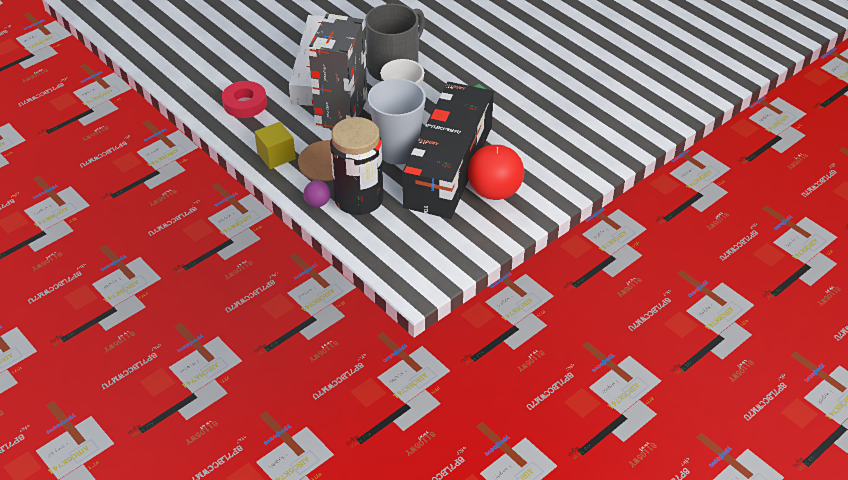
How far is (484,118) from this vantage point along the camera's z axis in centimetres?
179.7

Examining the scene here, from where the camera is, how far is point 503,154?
5.630ft

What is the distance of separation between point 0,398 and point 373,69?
4.018ft

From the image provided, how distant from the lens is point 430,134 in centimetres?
174.7

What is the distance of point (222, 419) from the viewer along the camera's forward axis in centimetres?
253.8

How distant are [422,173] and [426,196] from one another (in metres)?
0.041

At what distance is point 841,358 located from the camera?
104.36 inches

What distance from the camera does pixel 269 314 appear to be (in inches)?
107.89

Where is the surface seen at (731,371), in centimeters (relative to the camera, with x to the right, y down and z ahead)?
(68.4, 29.3, 262.6)

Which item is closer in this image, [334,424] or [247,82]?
[247,82]

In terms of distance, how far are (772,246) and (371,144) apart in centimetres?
155.6

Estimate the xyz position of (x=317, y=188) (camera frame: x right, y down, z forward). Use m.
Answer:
(-0.155, -0.075, 1.722)

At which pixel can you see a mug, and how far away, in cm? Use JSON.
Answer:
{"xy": [392, 44], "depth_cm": 189.3}

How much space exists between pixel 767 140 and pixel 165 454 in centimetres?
176.3

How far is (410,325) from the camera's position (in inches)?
63.16

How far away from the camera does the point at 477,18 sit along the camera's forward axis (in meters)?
2.072

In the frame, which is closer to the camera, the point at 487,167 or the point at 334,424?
the point at 487,167

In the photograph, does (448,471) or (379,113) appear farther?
(448,471)
